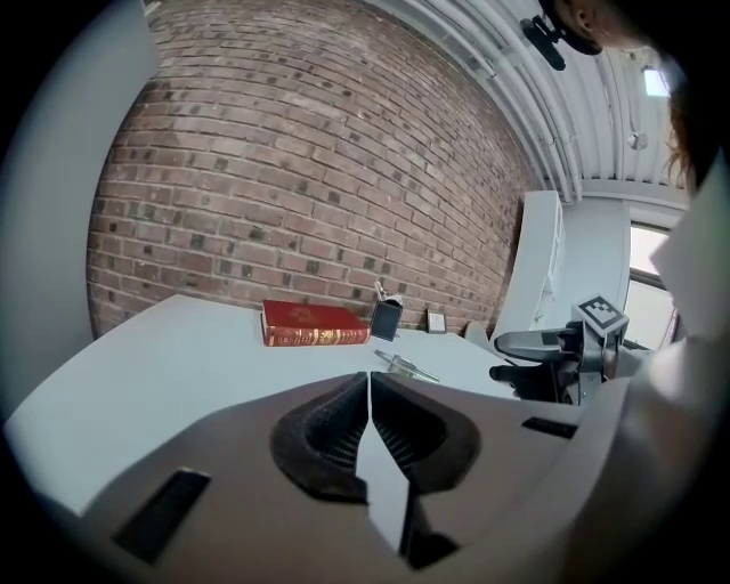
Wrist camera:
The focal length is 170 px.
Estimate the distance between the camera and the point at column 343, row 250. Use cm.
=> 55.2
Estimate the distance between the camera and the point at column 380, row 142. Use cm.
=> 50.4
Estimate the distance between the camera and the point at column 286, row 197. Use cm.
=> 44.0
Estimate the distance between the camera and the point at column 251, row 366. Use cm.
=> 24.8
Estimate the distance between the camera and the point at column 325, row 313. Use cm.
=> 48.4
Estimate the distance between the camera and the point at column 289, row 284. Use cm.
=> 50.4
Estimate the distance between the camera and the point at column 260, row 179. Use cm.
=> 39.5
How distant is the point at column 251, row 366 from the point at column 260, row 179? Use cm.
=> 48.1
